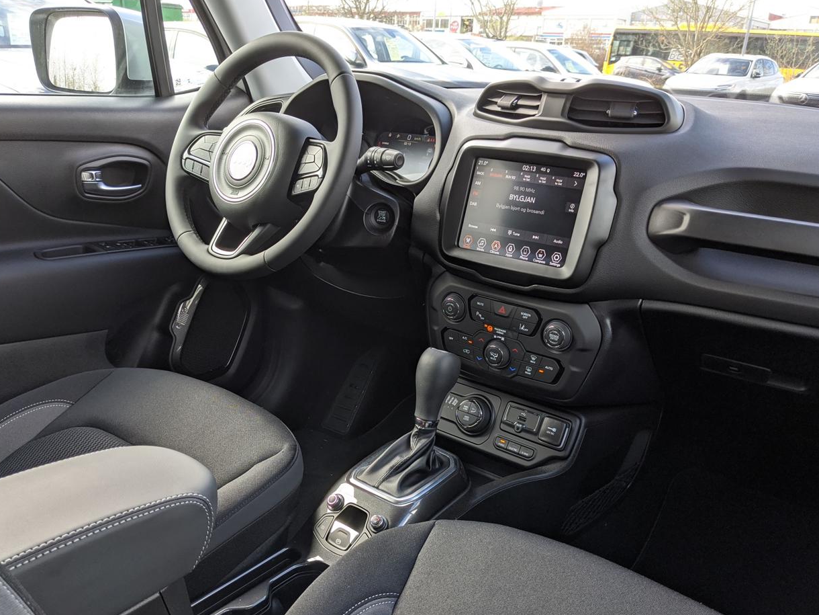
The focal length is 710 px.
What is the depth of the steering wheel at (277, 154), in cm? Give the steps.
Edge pixels: (264, 35), (264, 274)
Real size ~ 35.9 cm
Size in pixels = 274 - 35 = 239 px
Distance from the camera = focal length * real size / size in pixels = 710 * 35.9 / 239 = 106.6 cm
